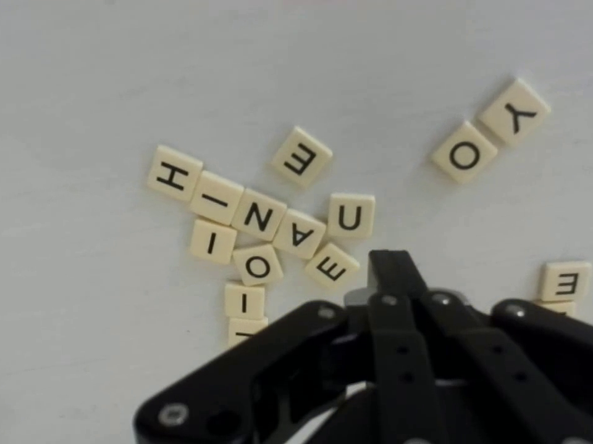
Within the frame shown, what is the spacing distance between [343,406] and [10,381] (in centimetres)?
23.7

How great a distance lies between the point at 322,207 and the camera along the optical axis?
0.189m

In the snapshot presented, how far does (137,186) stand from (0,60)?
0.065 m

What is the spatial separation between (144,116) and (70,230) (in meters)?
0.067

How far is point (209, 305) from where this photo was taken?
21.8 centimetres

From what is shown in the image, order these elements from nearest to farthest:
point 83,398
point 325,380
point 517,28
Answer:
point 325,380 → point 517,28 → point 83,398

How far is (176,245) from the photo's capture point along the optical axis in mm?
203

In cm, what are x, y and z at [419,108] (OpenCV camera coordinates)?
(4.6, -4.2, 16.7)

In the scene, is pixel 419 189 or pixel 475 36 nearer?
pixel 475 36

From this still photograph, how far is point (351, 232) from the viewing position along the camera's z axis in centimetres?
19.2

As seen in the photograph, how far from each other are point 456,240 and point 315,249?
0.060 meters

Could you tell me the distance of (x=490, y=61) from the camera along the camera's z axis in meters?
0.158

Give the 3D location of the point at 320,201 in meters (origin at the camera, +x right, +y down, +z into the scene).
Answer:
(0.010, -0.008, 0.188)

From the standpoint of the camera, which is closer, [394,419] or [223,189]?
[394,419]

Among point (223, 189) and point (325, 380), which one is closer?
point (325, 380)

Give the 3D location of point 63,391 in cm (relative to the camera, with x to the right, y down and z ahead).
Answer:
(-12.8, 9.4, 25.4)

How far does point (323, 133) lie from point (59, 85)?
0.101 metres

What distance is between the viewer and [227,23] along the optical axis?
15.9 cm

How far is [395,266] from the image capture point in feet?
0.495

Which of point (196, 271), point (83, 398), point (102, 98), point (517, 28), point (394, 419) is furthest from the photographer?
point (83, 398)

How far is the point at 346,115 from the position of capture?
171 mm

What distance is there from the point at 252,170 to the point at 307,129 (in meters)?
0.028

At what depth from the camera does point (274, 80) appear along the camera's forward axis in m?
0.167
